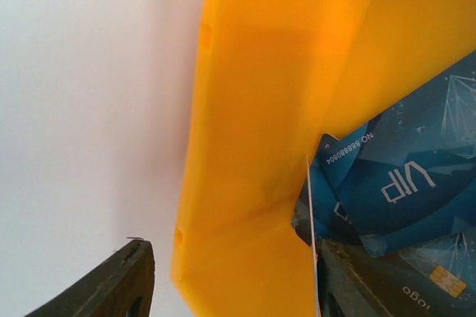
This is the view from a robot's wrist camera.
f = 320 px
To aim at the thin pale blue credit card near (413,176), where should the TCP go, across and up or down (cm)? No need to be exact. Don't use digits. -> seven centimetres right, zero centimetres up
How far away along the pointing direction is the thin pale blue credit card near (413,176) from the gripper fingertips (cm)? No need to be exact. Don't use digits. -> four centimetres
